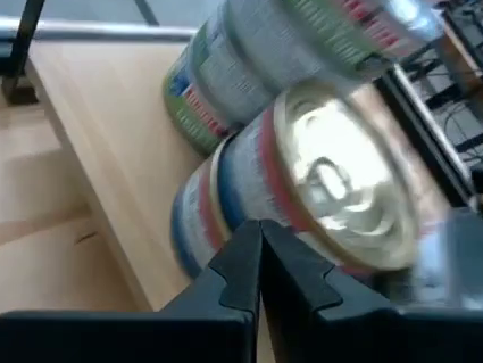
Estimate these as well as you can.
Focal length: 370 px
Quick one: gripper-relative move to the tin at x=310, y=175, all three components? Roughly is fine. 23 mm to the right, 4 mm up and 42 mm forward
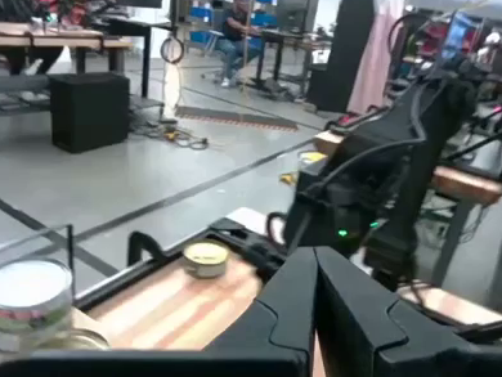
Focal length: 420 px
Quick one: gripper-relative move to the tin at x=26, y=294, all three components? Roughly is fine. 268 mm to the left, 182 mm down and 263 mm forward
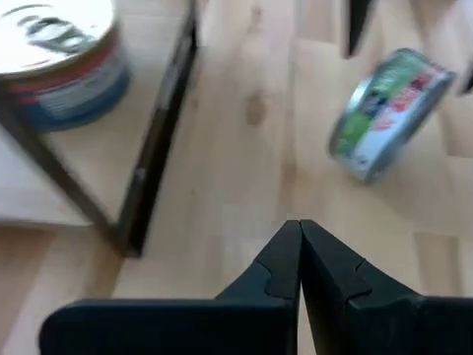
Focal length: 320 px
Quick one: gripper-relative move to the salmon tin at x=394, y=99, all three components? Roughly is fine. 58 mm to the right, 37 mm up and 87 mm forward
